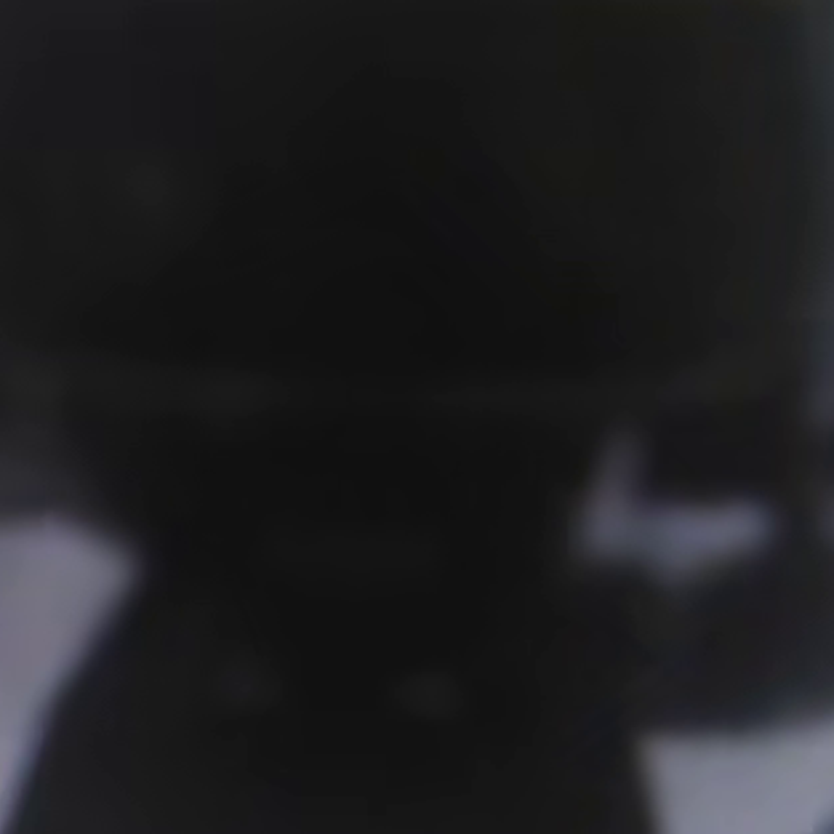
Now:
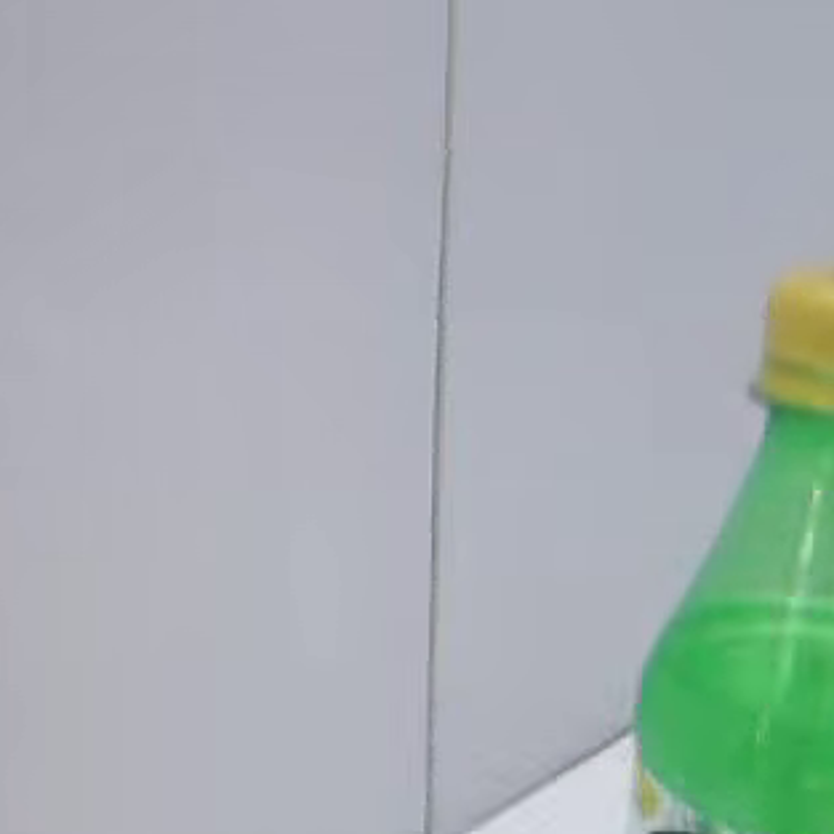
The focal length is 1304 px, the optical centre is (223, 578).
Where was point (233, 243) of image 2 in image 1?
out of view
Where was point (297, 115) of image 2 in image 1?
out of view
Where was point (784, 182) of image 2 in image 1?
out of view
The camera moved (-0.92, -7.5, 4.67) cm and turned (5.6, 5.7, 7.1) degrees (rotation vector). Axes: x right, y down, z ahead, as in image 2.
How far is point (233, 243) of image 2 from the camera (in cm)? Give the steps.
In image 1: out of view, so can't triangulate
Depth ≈ 36.8 cm
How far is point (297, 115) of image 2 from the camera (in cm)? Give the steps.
In image 1: out of view, so can't triangulate
Depth ≈ 37.2 cm
